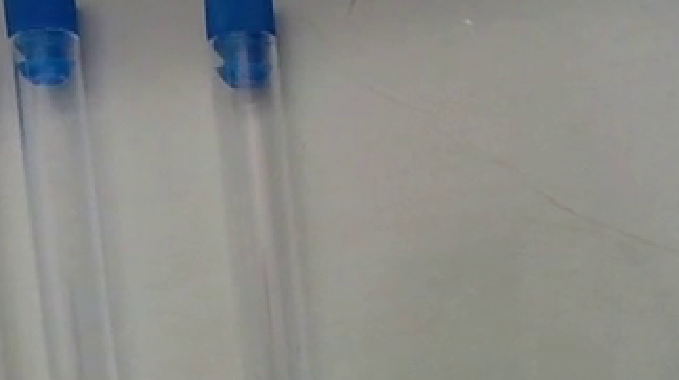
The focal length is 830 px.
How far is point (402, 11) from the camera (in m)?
0.189
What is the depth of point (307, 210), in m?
0.188
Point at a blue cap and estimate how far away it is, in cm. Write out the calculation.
Position in the image: (234, 9)
Endpoints: (207, 15), (273, 8)
Apparent size = √((273 − 207)² + (15 − 8)²) = 66 px
Real size ≈ 1.5 cm
Depth = focal length × real size / apparent size = 830 × 1.5 / 66 = 18.9 cm
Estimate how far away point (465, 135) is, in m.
0.185
